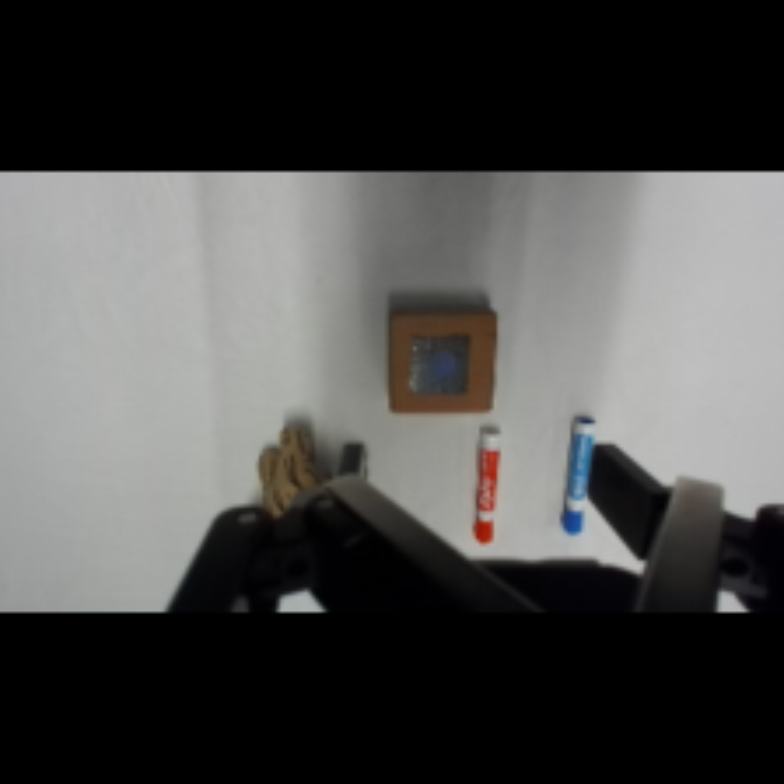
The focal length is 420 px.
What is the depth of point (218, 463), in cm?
42.2
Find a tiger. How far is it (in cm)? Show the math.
Pixel: (285, 474)
Endpoints: (260, 497), (315, 442)
Span in the image = sqrt((315 - 260)^2 + (497 - 442)^2) = 78 px
Physical span: about 7.7 cm
Distance from the camera = focal length * physical span / span in the image = 420 * 7.7 / 78 = 41.5 cm
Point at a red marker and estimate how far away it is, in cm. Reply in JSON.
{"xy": [488, 484], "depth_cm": 41.9}
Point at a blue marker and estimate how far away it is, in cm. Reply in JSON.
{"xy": [575, 474], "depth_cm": 42.1}
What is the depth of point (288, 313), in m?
0.382
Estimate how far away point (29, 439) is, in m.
0.409
